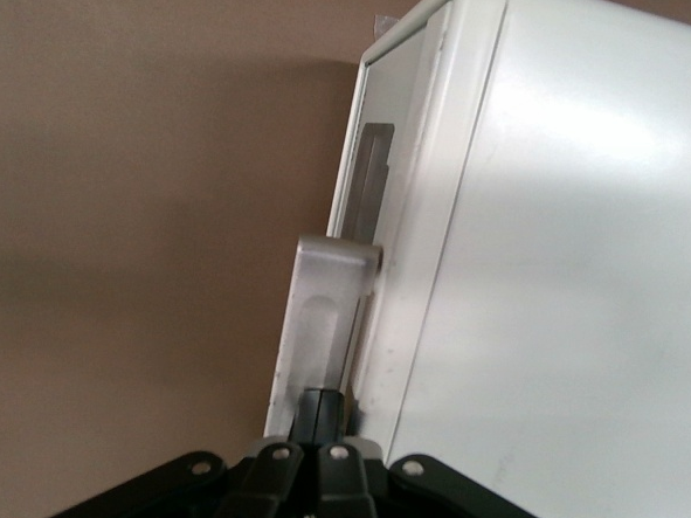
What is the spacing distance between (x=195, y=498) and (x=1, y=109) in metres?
0.301

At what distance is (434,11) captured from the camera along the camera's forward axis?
133 mm

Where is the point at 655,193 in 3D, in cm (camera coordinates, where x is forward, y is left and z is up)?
(13.0, -9.2, 1.9)

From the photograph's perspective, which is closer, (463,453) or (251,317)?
(463,453)

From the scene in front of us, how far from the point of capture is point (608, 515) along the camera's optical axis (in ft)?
0.545

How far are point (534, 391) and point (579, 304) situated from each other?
3.2 centimetres

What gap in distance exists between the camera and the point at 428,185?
123 mm

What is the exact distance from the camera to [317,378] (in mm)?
152

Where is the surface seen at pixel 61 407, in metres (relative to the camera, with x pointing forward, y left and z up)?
(0.349, 0.218, -0.114)

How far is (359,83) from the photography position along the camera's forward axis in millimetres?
274

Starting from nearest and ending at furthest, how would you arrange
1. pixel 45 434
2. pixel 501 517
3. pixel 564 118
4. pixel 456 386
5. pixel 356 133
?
pixel 501 517 < pixel 564 118 < pixel 456 386 < pixel 356 133 < pixel 45 434

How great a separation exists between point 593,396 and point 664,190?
0.071 metres

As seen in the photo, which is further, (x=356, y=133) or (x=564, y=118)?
(x=356, y=133)

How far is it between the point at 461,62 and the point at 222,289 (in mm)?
266

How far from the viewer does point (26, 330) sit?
1.076 ft

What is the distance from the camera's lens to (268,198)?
12.75 inches

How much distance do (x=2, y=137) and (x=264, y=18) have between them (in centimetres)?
18.4

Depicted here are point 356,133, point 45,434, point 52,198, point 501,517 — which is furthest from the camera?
point 45,434

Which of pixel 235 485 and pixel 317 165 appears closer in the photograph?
pixel 235 485

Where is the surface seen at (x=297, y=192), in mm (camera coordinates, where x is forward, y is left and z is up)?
(326, 34, 48)

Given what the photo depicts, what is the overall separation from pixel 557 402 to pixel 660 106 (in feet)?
0.315

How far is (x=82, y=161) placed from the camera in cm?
30.0

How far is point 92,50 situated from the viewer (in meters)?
0.282
